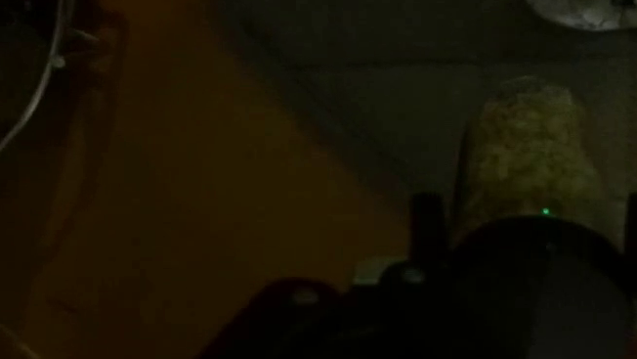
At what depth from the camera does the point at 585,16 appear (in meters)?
0.24

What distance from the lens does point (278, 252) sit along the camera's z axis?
1.005 ft

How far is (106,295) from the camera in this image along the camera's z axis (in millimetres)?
325

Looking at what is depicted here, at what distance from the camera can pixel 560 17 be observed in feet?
0.80

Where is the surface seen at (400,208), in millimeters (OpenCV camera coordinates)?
(33, 12, 290)

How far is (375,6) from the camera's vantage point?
0.26 m

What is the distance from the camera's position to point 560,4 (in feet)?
0.80

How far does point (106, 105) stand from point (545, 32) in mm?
174

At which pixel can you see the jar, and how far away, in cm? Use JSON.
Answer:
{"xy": [532, 154], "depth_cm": 17.5}

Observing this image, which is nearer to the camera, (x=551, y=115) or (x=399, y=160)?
(x=551, y=115)

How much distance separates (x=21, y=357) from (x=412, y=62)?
219 millimetres

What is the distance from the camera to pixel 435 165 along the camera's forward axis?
27.9 cm

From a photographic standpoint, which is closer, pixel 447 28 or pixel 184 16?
pixel 447 28

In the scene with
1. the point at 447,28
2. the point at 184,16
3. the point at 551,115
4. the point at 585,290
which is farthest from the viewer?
the point at 184,16

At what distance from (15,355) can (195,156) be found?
0.420ft

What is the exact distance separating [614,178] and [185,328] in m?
0.19

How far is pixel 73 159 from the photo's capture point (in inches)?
12.09

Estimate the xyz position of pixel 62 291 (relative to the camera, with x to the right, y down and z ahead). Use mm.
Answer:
(-109, 48, 328)
